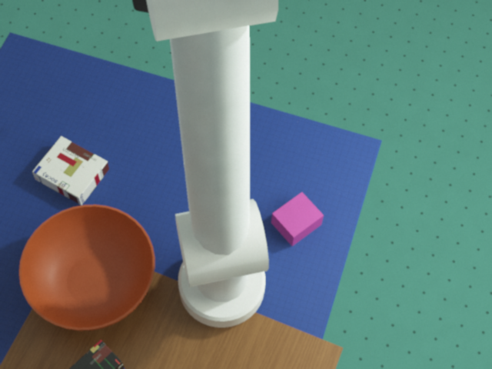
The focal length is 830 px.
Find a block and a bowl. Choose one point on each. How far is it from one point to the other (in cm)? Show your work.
Block: at (297, 219), depth ≈ 120.4 cm
Bowl: at (87, 267), depth ≈ 119.1 cm
Offset across the image ≈ 30.9 cm
Depth offset = 120.4 - 119.1 = 1.3 cm
Straight-line distance = √(offset across the image² + depth offset²) = √(30.9² + 1.3²) = 30.9 cm
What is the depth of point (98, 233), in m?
1.202
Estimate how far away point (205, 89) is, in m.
0.752
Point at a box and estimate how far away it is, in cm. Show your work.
Position in the image: (71, 170)
Edge pixels: (45, 156), (97, 185)
Size in the image = √((97 - 45)² + (185 - 156)²) = 60 px
True size ≈ 9.0 cm
Distance from the camera = focal length · true size / size in the image = 830 · 9.0 / 60 = 124.5 cm
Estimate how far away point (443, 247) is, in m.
2.205
